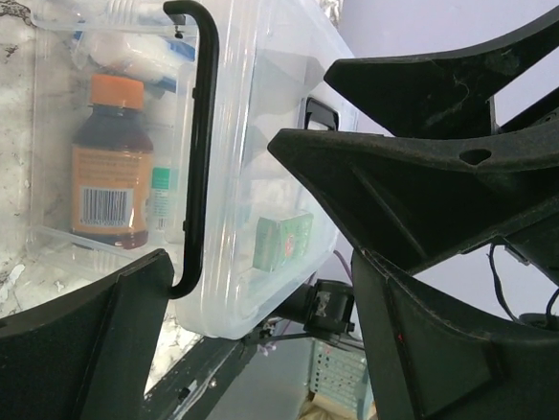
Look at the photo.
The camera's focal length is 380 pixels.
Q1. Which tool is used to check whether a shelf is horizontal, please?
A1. A spirit level.

Q2. What depth would a depth sensor at the camera report for the point at 429,349? Give it in cm.
A2. 7.6 centimeters

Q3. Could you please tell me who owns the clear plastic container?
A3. I'm sorry, but I can't tell from the photo who owns the container.

Q4. Using depth, how far is the point at 82,244 from the point at 244,51? Give it in cm.
A4. 16.6 centimeters

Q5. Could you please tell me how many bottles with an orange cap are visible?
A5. There is one bottle with an orange cap.

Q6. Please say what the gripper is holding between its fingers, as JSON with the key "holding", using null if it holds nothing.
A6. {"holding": null}

Q7. Work out how far the kit at 257,118 is from the point at 128,3. Give it in cm.
A7. 8.1 centimeters

